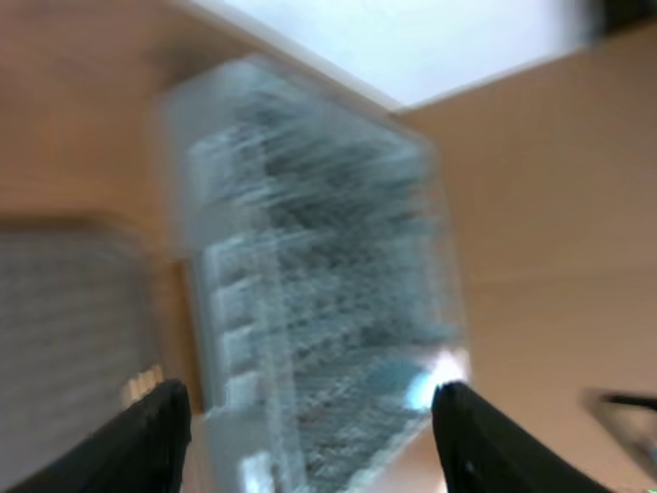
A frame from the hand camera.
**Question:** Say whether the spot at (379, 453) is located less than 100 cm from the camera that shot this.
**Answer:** yes

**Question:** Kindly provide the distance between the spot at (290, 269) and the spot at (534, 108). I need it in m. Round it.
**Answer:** Roughly 0.63 m in a straight line.

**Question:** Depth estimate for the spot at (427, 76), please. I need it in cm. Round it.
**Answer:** I'd estimate 86 cm.

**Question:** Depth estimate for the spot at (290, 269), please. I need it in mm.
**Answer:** Roughly 542 mm.

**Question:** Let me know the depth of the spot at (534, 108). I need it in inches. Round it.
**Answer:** It's 34 in away.

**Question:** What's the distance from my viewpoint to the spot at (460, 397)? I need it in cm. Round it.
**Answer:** Roughly 8 cm from the viewpoint.

